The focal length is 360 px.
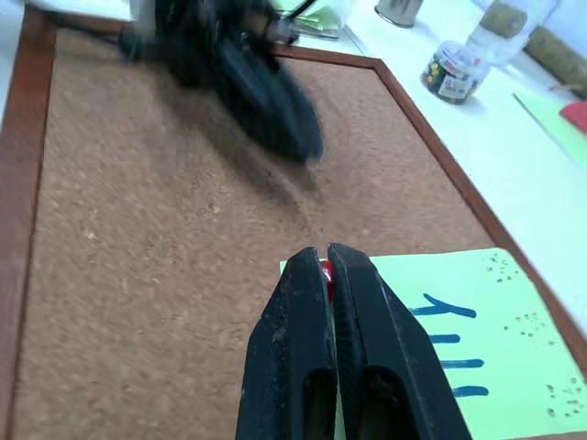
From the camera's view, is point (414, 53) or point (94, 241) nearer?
point (94, 241)

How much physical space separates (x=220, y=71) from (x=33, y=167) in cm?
9.6

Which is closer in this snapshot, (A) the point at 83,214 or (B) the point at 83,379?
(B) the point at 83,379

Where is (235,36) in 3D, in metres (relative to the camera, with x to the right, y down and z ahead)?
(-0.026, -0.091, 0.177)

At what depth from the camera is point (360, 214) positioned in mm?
213

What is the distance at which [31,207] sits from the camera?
0.15m

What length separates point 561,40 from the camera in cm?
55.3

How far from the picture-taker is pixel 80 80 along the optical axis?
20.7 cm

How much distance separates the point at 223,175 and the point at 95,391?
11.6 cm

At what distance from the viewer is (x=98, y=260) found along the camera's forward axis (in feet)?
0.48

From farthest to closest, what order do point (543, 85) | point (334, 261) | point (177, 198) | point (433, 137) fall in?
1. point (543, 85)
2. point (433, 137)
3. point (177, 198)
4. point (334, 261)

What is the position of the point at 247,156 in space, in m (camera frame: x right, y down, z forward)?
(-0.025, -0.037, 0.212)

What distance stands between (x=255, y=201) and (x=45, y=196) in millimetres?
96

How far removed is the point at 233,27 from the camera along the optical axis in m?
0.18

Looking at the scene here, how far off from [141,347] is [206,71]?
13.2 centimetres

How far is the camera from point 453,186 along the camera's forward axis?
26.3 centimetres

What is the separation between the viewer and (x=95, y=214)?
0.16 m

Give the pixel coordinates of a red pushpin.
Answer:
(326, 268)
